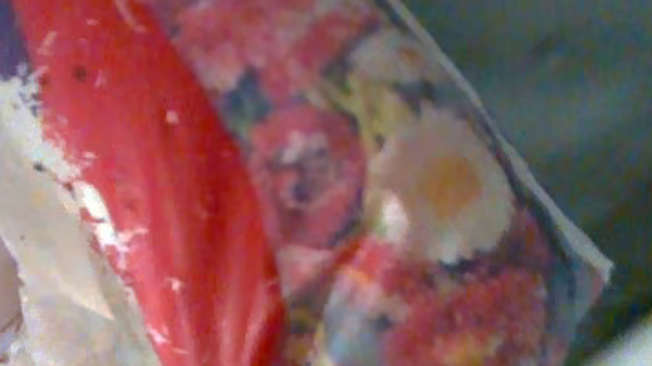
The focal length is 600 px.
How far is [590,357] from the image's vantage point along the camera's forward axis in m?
0.152

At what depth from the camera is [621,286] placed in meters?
0.152

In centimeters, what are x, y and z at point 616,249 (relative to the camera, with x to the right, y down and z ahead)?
(6.7, 1.6, 15.0)

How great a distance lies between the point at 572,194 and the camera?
149 millimetres

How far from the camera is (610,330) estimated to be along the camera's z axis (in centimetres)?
15.3

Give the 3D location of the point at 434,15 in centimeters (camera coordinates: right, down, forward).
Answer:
(2.4, -3.8, 14.1)

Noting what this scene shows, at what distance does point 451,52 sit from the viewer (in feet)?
0.469

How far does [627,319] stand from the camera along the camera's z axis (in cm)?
15.2

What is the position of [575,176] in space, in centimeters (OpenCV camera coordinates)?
(5.7, -0.1, 14.7)

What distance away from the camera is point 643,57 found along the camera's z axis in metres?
0.137

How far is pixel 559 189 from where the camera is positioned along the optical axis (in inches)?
5.84

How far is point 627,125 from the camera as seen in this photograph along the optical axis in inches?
5.59
